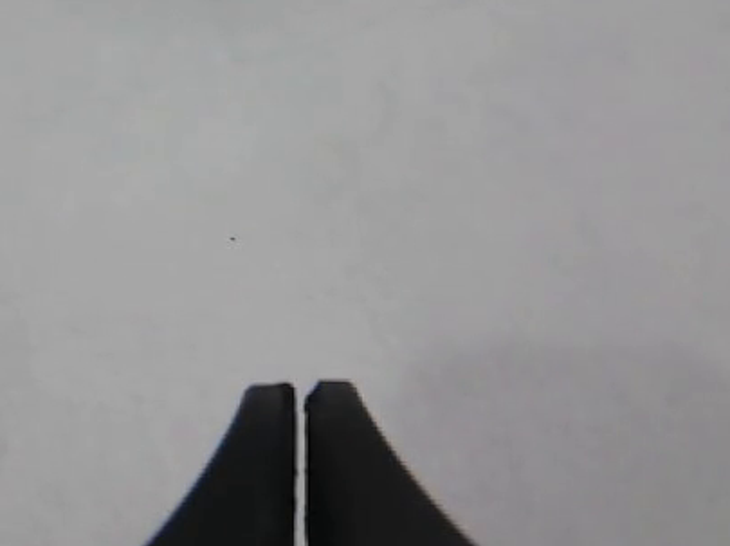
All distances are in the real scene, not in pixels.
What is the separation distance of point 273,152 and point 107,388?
0.10 metres

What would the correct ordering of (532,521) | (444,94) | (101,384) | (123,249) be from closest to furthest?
(532,521) < (101,384) < (123,249) < (444,94)

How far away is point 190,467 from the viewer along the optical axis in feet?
0.73

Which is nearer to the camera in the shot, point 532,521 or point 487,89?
point 532,521

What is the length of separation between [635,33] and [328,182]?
0.13 metres

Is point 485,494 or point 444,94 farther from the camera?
point 444,94

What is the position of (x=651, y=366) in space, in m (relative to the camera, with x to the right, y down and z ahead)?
(0.074, 0.024, 0.240)

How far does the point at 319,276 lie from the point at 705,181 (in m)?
0.12

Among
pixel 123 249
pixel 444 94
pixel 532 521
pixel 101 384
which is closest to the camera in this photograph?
pixel 532 521

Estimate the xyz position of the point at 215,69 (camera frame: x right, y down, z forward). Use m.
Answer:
(-0.055, -0.075, 0.318)

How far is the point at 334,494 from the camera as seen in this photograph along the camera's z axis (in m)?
0.10

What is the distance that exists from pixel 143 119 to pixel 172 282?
0.244 ft

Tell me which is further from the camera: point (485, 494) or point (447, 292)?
point (447, 292)

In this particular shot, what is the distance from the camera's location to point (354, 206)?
10.88 inches

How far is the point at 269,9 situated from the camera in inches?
13.37

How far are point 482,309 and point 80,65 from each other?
17.9 cm

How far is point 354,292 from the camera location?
0.839ft

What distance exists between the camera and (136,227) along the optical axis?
27.2 cm

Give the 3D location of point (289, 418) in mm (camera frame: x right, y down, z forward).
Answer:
(-10, 19, 118)

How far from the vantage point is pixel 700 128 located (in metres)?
0.29

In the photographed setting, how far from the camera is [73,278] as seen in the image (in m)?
0.26

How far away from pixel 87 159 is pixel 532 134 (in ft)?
0.49

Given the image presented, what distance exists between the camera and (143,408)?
0.23 metres
